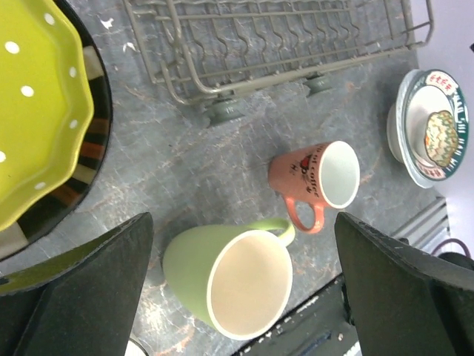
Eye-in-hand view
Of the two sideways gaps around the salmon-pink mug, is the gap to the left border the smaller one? no
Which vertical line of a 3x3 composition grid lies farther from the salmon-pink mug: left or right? left
